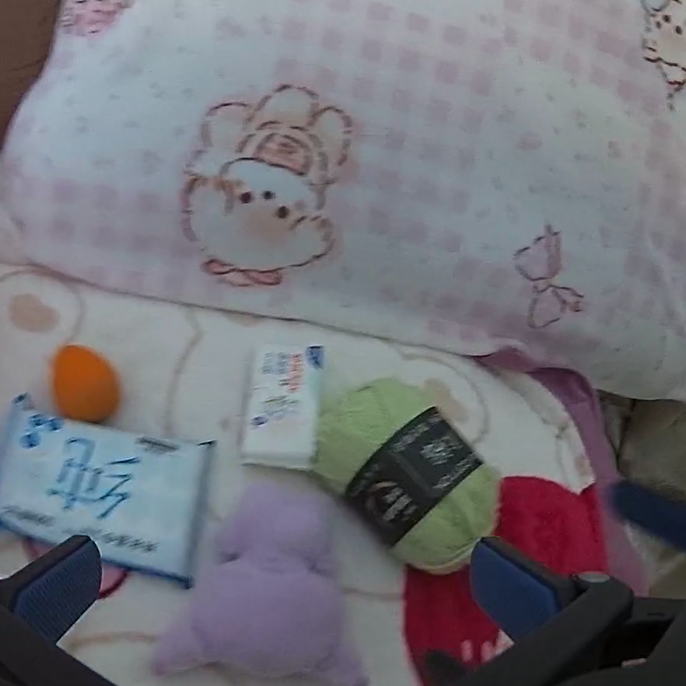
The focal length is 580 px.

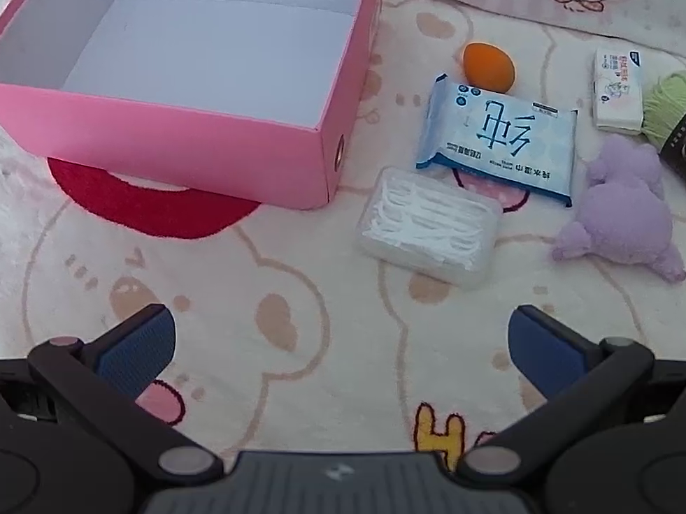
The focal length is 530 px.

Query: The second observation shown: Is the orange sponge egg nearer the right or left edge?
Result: Right
